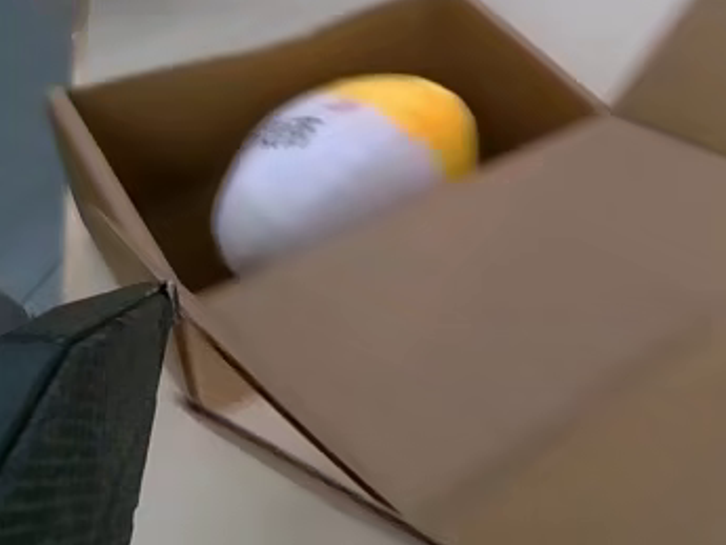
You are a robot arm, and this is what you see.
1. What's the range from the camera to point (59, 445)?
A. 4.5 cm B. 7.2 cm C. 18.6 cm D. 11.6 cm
B. 7.2 cm
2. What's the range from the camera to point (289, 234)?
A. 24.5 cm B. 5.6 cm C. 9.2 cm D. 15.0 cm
A. 24.5 cm
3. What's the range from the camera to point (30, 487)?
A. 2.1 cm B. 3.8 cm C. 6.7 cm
C. 6.7 cm
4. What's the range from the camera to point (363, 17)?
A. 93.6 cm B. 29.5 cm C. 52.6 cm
B. 29.5 cm
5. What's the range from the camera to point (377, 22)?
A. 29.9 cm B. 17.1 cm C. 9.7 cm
A. 29.9 cm
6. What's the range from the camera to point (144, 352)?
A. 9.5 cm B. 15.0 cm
A. 9.5 cm
